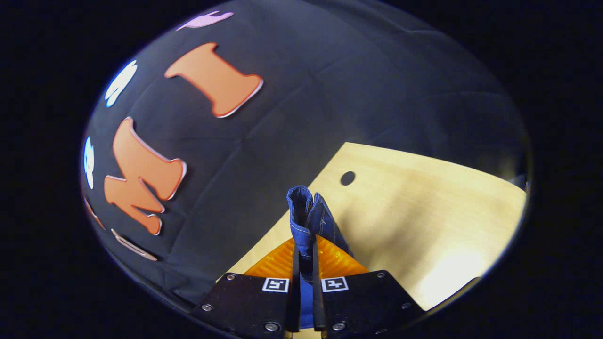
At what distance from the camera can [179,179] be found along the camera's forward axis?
1.038ft

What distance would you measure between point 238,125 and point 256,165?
0.139 metres

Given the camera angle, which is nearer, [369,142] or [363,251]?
[363,251]

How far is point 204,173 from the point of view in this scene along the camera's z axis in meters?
0.355

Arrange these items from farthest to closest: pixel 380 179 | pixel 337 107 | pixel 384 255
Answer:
pixel 337 107 → pixel 380 179 → pixel 384 255

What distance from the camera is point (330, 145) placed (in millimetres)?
537

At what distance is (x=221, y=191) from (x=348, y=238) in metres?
0.374

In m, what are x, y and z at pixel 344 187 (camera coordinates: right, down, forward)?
(0.122, 0.046, 0.422)

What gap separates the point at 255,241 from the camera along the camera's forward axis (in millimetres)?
538

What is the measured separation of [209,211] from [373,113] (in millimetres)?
733

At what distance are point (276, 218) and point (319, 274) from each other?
19.39 inches

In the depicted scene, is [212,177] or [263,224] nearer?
[212,177]

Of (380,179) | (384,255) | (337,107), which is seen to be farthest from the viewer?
(337,107)

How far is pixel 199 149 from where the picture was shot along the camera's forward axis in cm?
32.5

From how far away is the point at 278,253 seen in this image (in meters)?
0.104

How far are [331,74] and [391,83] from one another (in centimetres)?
24.0

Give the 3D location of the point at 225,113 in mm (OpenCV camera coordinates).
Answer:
(-200, -176, 327)

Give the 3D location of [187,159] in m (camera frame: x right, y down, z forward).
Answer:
(-0.305, -0.040, 0.315)

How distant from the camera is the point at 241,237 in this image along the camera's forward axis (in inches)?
19.54

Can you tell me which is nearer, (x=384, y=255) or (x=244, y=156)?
(x=384, y=255)

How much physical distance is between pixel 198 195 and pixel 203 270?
496mm

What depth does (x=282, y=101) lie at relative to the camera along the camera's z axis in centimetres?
39.1

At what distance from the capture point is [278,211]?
53.3 centimetres
